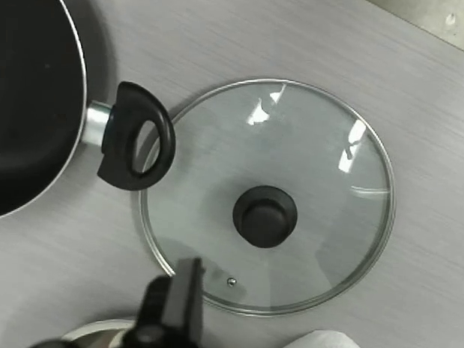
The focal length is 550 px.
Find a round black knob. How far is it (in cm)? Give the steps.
Position in the image: (264, 211)
Opposite edges: (243, 193), (287, 237)
Span in pixels = √((287 - 243)² + (237 - 193)²) = 62 px
Real span ≈ 6.0 cm
Distance = focal length · real span / span in pixels = 550 · 6.0 / 62 = 53.2 cm
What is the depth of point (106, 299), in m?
0.60
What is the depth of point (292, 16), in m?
0.48
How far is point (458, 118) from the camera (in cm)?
50.3
